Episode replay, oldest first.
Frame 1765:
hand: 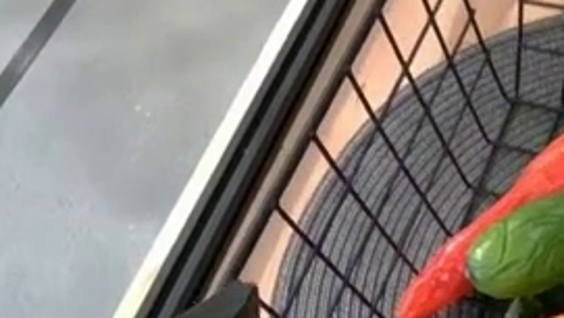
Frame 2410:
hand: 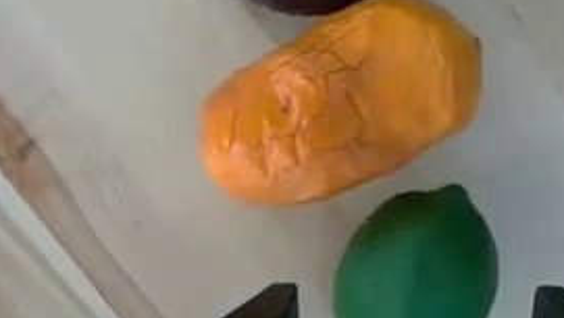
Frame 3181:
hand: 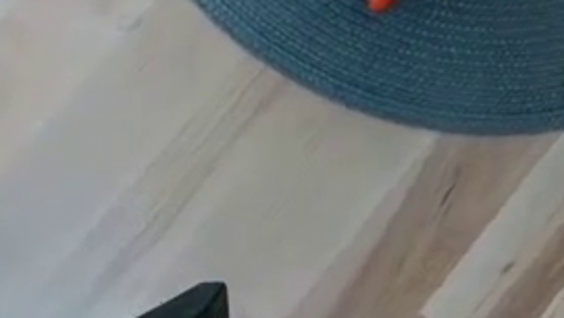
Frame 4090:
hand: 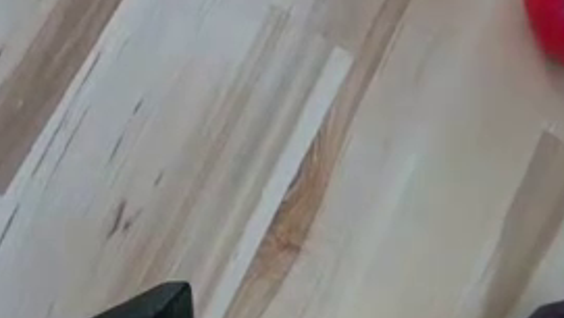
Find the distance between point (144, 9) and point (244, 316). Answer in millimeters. 121
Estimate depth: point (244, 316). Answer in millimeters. 258
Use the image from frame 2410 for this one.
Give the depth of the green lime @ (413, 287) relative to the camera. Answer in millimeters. 194
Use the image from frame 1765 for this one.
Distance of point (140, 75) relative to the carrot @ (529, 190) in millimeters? 1493
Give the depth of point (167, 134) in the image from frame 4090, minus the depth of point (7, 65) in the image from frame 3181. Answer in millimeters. -49
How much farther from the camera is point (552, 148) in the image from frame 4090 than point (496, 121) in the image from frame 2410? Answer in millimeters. 64
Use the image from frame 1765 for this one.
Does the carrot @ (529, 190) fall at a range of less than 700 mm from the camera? Yes.
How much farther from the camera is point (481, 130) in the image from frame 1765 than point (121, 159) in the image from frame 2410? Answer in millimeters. 95
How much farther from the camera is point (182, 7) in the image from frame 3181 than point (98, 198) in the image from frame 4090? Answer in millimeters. 58
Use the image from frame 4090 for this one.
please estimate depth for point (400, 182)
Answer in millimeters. 280
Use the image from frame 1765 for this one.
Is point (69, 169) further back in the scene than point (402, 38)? Yes.
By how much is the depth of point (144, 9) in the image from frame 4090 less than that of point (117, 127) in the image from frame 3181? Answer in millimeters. 41
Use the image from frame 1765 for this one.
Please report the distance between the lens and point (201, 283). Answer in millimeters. 359
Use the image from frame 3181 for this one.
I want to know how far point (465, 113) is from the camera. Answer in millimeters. 297
